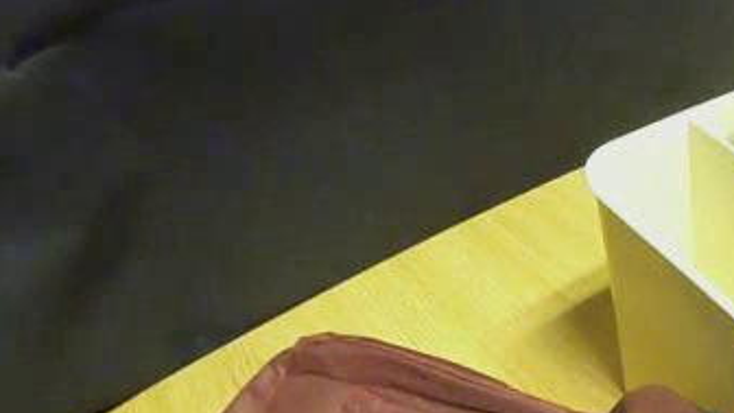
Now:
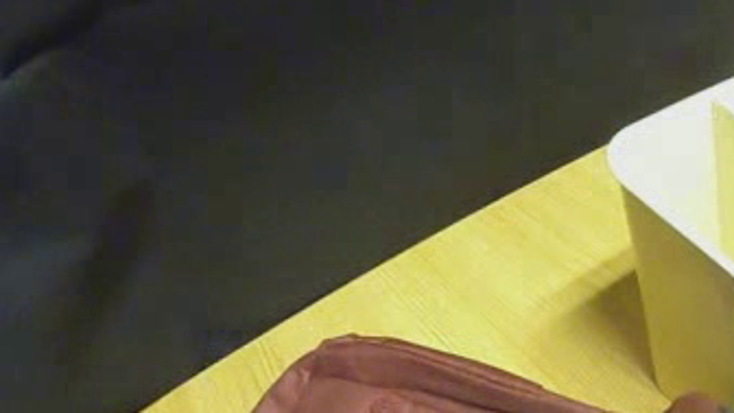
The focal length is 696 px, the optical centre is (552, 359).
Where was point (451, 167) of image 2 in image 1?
[435, 177]
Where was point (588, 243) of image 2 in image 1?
[565, 259]
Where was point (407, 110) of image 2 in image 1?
[396, 120]
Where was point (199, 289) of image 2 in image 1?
[184, 286]
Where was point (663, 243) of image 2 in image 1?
[637, 257]
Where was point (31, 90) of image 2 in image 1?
[36, 81]
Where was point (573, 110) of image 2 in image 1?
[556, 126]
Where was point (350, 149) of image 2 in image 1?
[338, 156]
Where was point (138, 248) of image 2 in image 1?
[127, 242]
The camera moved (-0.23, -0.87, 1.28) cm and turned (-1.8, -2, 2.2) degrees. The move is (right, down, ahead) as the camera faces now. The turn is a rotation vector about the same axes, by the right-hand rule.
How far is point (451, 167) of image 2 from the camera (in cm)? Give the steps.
Match in image 1: (435, 177)
Lens distortion: too large to triangulate
Depth by eye ≈ 54.9 cm
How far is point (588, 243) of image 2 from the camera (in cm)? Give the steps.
Match in image 1: (565, 259)
Lens distortion: too large to triangulate
Depth by eye ≈ 57.1 cm
